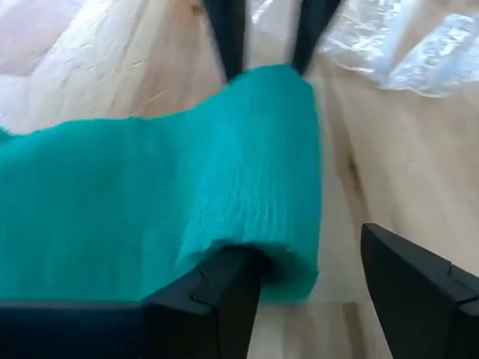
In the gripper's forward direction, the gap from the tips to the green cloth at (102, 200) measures 2.4 cm.
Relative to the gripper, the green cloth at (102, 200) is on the left.
